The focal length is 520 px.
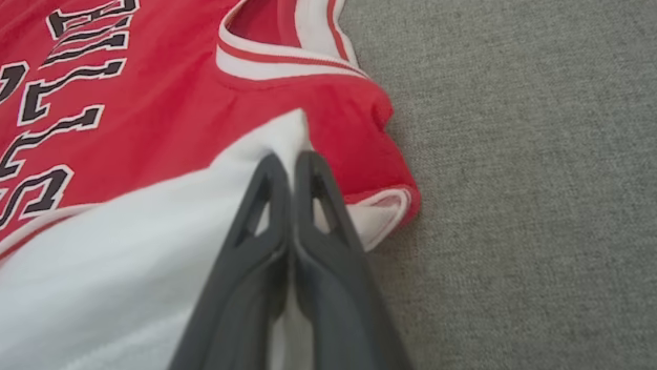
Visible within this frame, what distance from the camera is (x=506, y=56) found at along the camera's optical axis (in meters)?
0.183

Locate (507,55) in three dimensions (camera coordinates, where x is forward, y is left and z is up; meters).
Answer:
(0.183, -0.063, 0.046)

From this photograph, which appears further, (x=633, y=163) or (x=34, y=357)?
(x=633, y=163)

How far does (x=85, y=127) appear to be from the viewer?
0.233 m

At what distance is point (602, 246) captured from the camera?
143 mm

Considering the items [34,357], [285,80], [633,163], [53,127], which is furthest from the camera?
[53,127]

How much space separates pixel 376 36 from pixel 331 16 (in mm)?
25

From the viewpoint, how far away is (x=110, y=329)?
0.123m

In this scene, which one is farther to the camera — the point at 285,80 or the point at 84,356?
the point at 285,80

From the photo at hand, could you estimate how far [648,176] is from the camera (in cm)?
14.8

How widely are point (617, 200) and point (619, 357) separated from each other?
43mm

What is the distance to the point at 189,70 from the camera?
0.754 feet

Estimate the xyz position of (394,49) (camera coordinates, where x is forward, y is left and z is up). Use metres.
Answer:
(0.202, -0.026, 0.054)

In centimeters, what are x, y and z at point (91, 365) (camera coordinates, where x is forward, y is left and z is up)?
(12.3, 5.7, -4.3)

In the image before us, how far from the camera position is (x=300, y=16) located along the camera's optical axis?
22.1 cm

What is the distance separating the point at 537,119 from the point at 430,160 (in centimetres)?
3.6

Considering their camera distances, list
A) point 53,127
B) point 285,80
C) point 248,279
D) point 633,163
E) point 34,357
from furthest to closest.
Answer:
point 53,127 > point 285,80 > point 633,163 > point 34,357 > point 248,279

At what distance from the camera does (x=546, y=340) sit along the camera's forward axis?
0.447ft

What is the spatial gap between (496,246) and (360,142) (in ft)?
0.168

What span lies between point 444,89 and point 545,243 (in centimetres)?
6.5

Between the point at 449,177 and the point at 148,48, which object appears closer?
the point at 449,177

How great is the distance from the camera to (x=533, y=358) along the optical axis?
0.443ft

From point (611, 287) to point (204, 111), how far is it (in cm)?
15.8
